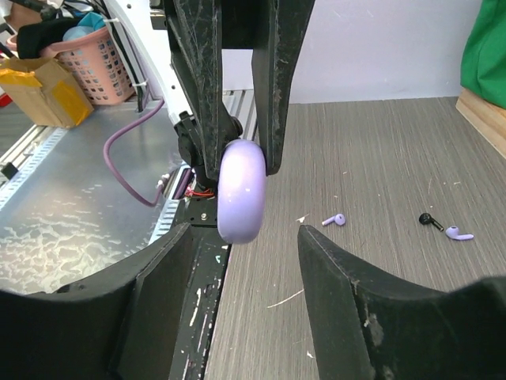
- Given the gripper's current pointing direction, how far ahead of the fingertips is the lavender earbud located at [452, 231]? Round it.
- About 14cm, forward only.
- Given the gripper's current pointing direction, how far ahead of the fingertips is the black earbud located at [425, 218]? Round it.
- About 17cm, forward only.
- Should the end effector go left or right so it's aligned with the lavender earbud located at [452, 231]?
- Hmm, right.
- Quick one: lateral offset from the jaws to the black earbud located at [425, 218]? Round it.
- 25cm to the right, approximately.
